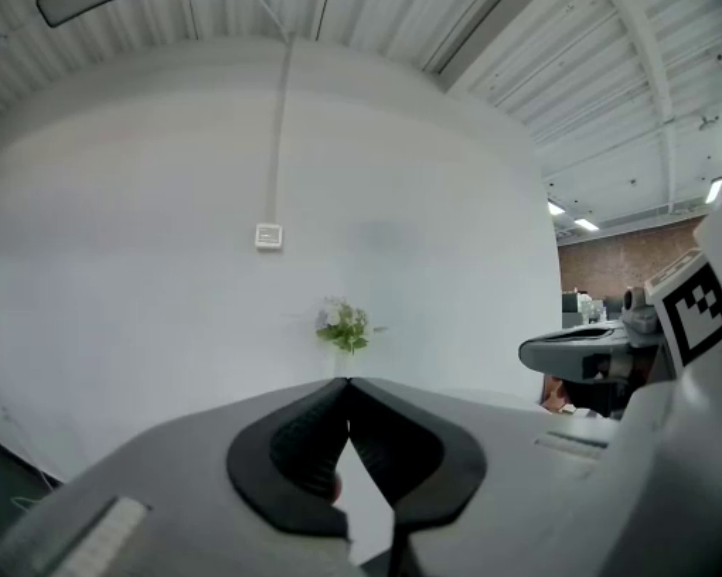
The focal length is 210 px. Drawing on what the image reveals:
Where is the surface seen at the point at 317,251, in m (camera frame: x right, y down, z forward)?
(-0.153, -0.133, 0.736)

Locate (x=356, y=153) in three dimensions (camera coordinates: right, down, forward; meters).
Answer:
(-0.015, -0.575, 0.808)

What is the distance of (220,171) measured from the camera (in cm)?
62.0

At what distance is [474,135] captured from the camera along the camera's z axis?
1113 millimetres

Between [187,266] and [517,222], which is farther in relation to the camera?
[517,222]

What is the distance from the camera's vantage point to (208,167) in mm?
604

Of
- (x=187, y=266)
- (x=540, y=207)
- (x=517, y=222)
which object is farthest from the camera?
(x=540, y=207)

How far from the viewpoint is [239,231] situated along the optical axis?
645mm

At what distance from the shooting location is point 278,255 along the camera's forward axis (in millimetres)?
688

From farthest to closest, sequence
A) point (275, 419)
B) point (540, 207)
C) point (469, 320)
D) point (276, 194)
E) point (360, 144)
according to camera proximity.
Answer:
1. point (540, 207)
2. point (469, 320)
3. point (360, 144)
4. point (276, 194)
5. point (275, 419)

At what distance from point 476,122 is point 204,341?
1.945 meters

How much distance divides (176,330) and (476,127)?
193.9 cm

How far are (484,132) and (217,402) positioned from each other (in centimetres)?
207.7

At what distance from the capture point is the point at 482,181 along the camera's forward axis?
1078 mm

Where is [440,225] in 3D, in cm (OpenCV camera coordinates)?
(37.3, -28.9, 93.7)

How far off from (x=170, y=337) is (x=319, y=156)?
0.865 meters

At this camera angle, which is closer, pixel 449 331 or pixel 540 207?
pixel 449 331

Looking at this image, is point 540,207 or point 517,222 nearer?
point 517,222

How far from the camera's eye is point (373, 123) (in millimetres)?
848

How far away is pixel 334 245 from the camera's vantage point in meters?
0.759

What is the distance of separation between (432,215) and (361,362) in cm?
70.5

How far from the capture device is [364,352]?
0.779 meters

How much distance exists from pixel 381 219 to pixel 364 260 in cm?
18.9
